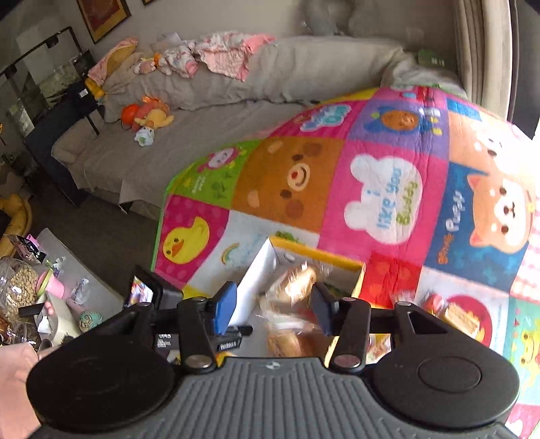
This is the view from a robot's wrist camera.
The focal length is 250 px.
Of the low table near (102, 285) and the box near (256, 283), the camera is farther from the low table.
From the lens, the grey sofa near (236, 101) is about 48 inches away.
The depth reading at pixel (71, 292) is 28 inches.
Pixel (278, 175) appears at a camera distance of 19 inches.
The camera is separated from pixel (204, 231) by 22 inches.
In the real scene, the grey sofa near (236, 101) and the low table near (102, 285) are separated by 43 inches, point to point.
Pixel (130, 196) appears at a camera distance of 44 inches.
